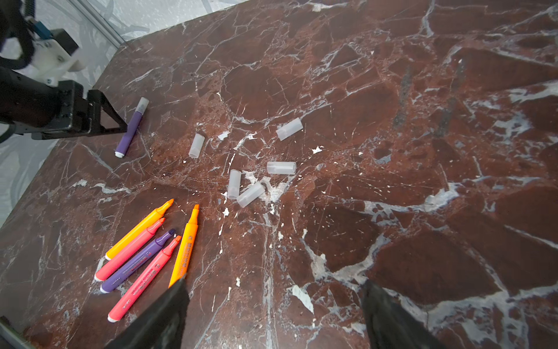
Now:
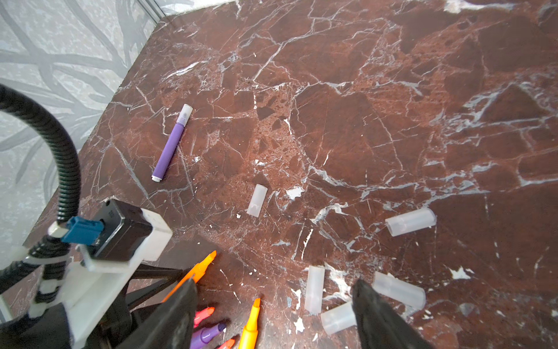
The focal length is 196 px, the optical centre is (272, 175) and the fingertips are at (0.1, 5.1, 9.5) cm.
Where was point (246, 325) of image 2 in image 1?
[189, 221]
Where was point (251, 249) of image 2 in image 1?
[194, 179]
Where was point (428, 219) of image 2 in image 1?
[298, 125]
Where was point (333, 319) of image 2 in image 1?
[244, 195]
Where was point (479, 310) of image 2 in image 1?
[325, 165]
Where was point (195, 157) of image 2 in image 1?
[151, 133]
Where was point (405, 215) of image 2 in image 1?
[285, 126]
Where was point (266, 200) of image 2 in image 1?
[204, 145]
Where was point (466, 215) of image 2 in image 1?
[320, 119]
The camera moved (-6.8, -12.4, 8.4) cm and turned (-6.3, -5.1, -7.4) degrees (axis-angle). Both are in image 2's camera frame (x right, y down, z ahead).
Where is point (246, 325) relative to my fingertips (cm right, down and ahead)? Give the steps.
Same point in image 1: (189, 221)
Lens distortion: small
With the camera's turn undone = (189, 221) rotated by (6.3, 5.1, 7.4) degrees = (206, 188)
Disparity in y = 188 - 325 = -137 px
Pixels from centre = 188 - 175 = 13 px
Depth = (focal length × move down - pixels from centre × move ahead) / disparity = (196 × (-12.4) - 13 × 8.4) / (-137) = (-2430.4 - 109.2) / (-137) = -2539.6 / (-137) = 18.5 cm
Right of the camera ≈ -2.4 cm
Down from the camera ≈ 13.1 cm
Offset = (right, down, depth) - fingertips = (-2.4, 13.1, 18.5) - (0.1, 5.1, 9.5) = (-2.5, 8.0, 9.0) cm
Between the fingers? no
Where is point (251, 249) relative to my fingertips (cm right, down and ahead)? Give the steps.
Same point in image 1: (194, 179)
Lens distortion: small
With the camera's turn undone = (194, 179) rotated by (6.3, 5.1, 7.4) degrees = (215, 149)
Disparity in y = 149 - 249 = -100 px
Pixels from centre = 149 - 175 = -26 px
Depth = (focal length × move down - pixels from centre × move ahead) / disparity = (196 × (-12.4) - (-26) × 8.4) / (-100) = (-2430.4 - (-218.4)) / (-100) = -2212 / (-100) = 22.1 cm
Right of the camera ≈ -2.3 cm
Down from the camera ≈ 7.7 cm
Offset = (right, down, depth) - fingertips = (-2.3, 7.7, 22.1) - (0.1, 5.1, 9.5) = (-2.4, 2.6, 12.6) cm
Between the fingers? no
